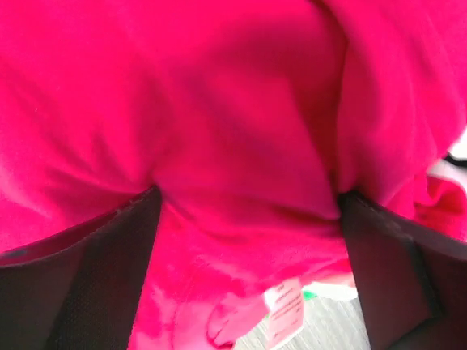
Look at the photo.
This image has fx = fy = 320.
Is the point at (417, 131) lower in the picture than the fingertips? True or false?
false
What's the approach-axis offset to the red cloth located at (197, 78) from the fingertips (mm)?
12 millimeters
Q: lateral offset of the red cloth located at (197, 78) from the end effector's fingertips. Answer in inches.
left 0.7 inches
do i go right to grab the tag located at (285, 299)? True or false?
true
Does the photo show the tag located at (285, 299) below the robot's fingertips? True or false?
true
